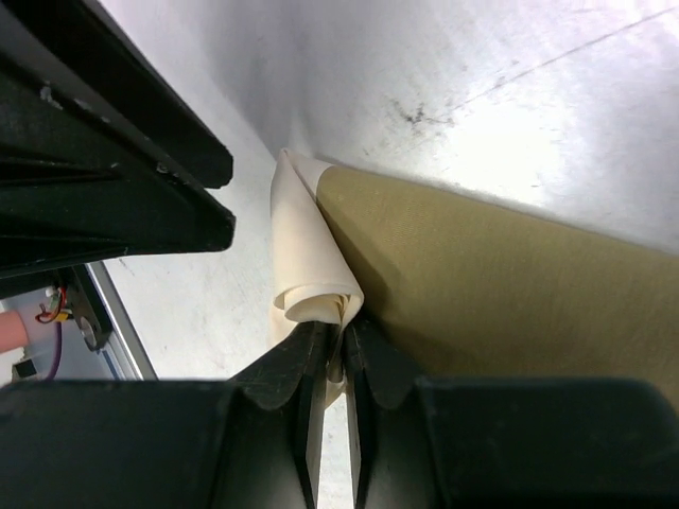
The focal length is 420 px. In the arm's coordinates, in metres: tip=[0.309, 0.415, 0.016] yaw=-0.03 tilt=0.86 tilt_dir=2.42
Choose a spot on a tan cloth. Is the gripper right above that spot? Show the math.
Tan cloth: at (482, 288)
Spot straight below the gripper: (345, 297)
Offset right in the image ≈ 0.054 m
Offset up in the image ≈ 0.024 m
Image right, in the arm's axes = (cos(yaw), sin(yaw)) = (cos(-0.03), sin(-0.03)) = (1.000, -0.030)
Image up, in the arm's axes = (-sin(yaw), cos(yaw)) = (0.030, 1.000)
Move = offset right × image right + offset up × image up = 0.054 × (1.000, -0.030) + 0.024 × (0.030, 1.000) = (0.055, 0.022) m
Target = tip + move = (0.309, 0.415) + (0.055, 0.022) = (0.364, 0.437) m
Length of the move = √(0.055² + 0.022²) = 0.059 m
Lined up (within 0.02 m)? 0.059 ≥ 0.02, so no
